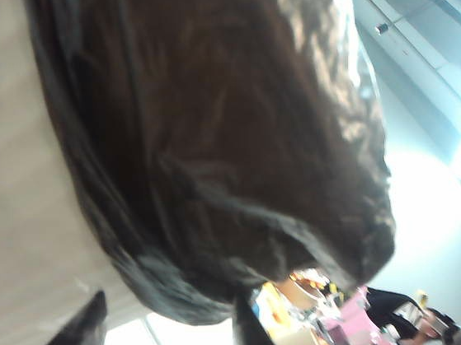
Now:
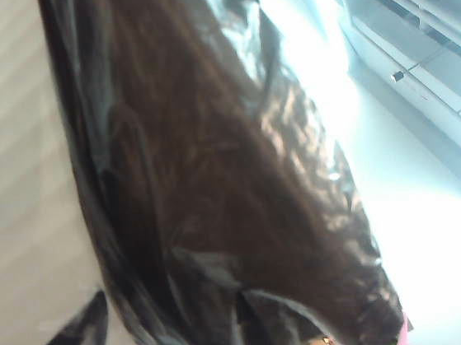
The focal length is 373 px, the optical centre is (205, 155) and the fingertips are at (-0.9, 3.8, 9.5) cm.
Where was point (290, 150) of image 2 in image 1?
[310, 34]
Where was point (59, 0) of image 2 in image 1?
out of view
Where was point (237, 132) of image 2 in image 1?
[247, 4]
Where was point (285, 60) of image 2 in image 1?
out of view
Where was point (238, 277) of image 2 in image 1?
[235, 191]
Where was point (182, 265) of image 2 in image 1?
[168, 179]
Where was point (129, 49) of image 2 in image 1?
out of view
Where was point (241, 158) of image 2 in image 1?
[249, 39]
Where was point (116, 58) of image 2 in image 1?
out of view
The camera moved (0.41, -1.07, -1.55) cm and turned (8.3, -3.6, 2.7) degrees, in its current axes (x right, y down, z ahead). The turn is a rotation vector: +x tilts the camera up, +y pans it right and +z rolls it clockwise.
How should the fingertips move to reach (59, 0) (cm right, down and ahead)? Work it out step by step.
In image 1: out of view, so can't triangulate
Depth ≈ 9.0 cm
Right of the camera = (x - centre x) × depth / focal length = (59 - 205) × 9.0 / 373 = -3.5 cm
Down from the camera = (y - centre y) × depth / focal length = (0 - 155) × 9.0 / 373 = -3.7 cm
Offset = (right, down, depth) - fingertips = (-3.5, -3.7, 9.0) - (-0.9, 3.8, 9.5) = (-2.6, -7.5, -0.5) cm
Between the fingers? no
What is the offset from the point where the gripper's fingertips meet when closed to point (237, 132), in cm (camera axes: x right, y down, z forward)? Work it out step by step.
In image 1: (247, 4)
Lens distortion: small
With the camera's turn undone = (247, 4) rotated by (-8.3, 3.6, -2.7) degrees = (263, 61)
Shift in y = 61 - 132 = -71 px
Pixels from centre = 61 - 155 = -94 px
Depth = (focal length × move down - pixels from centre × move ahead) / shift = (373 × (-1.07) - (-94) × (-1.55)) / (-71) = (-399.11 - 145.7) / (-71) = -544.81 / (-71) = 7.7 cm
Right of the camera = (x - centre x) × depth / focal length = (237 - 205) × 7.7 / 373 = 0.7 cm
Down from the camera = (y - centre y) × depth / focal length = (132 - 155) × 7.7 / 373 = -0.5 cm
Offset = (right, down, depth) - fingertips = (0.7, -0.5, 7.7) - (-0.9, 3.8, 9.5) = (1.6, -4.3, -1.8) cm
Between the fingers? no
